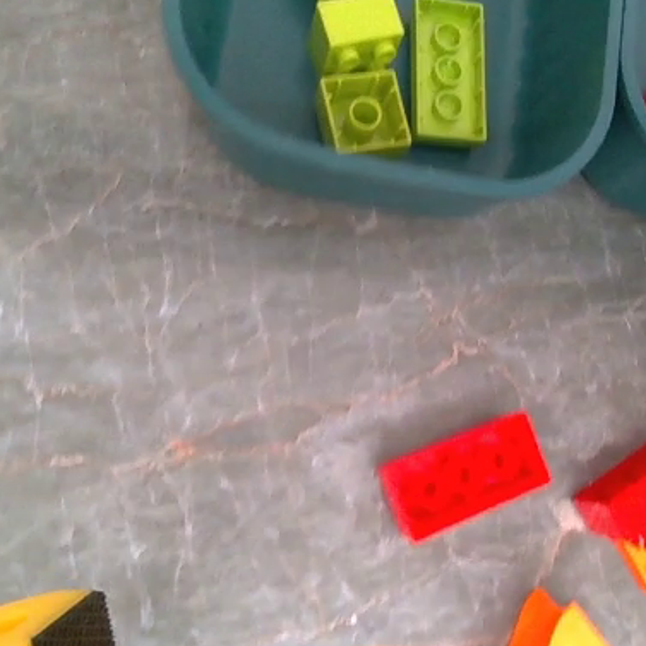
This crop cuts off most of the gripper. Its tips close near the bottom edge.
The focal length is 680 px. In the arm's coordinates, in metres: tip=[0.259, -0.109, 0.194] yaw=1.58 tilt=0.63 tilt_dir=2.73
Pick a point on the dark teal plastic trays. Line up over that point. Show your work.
Dark teal plastic trays: pixel (384, 182)
Where the gripper would land: (259, 516)
Gap right in the image: about 0.036 m
Gap up in the image: about 0.117 m
Image right, in the arm's axes = (cos(yaw), sin(yaw)) = (cos(1.58), sin(1.58)) = (-0.009, 1.000)
Image up, in the arm's axes = (-sin(yaw), cos(yaw)) = (-1.000, -0.009)
Move = gap right * image right + gap up * image up = 0.036 * (-0.009, 1.000) + 0.117 * (-1.000, -0.009) = (-0.117, 0.035) m
Target = tip + move = (0.259, -0.109) + (-0.117, 0.035) = (0.142, -0.074) m
Distance to move = sqrt((-0.117)^2 + 0.035^2) = 0.122 m
Lined up to begin with (within 0.02 m)? 0.122 >= 0.02, so no
